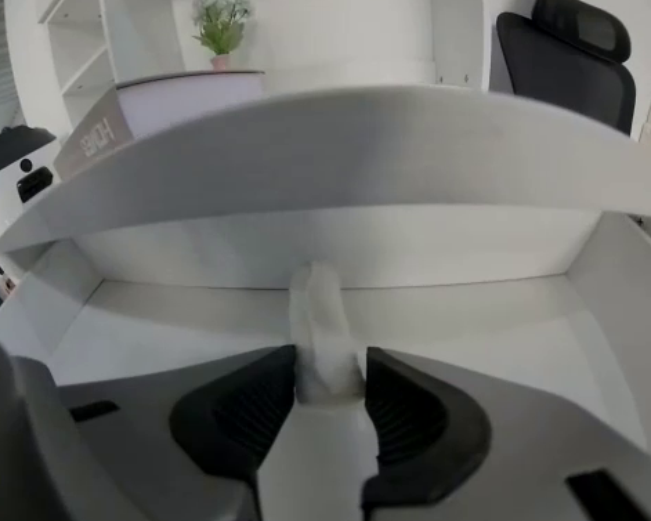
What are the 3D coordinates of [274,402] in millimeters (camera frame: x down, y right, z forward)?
(65, -24, 85)

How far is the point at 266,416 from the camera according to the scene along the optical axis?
0.078 metres

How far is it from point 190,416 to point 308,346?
0.215ft

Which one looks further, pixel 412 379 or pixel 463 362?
pixel 463 362

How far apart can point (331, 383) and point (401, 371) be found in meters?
0.039

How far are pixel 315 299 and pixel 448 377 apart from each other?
7.4cm

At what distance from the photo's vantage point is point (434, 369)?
0.243 ft

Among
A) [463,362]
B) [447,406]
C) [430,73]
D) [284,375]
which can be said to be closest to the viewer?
[447,406]

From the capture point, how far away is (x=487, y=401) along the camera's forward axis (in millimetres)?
48

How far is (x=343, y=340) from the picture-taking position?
10.5 centimetres

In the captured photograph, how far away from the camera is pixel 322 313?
4.37 inches

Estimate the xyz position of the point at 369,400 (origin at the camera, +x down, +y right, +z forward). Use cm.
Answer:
(7.1, 2.2, 9.4)

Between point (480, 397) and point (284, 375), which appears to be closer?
point (480, 397)

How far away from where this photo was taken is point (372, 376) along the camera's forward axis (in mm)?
92

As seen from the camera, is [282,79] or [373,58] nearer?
[373,58]

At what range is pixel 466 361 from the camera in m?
0.129

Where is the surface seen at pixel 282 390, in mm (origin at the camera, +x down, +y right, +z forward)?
(63, -21, 93)

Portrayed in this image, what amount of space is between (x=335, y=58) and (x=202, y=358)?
0.652 meters

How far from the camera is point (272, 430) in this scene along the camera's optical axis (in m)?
0.082

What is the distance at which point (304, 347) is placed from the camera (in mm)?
105

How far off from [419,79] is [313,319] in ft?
2.033

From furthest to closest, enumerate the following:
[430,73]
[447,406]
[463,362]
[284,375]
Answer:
[430,73]
[463,362]
[284,375]
[447,406]
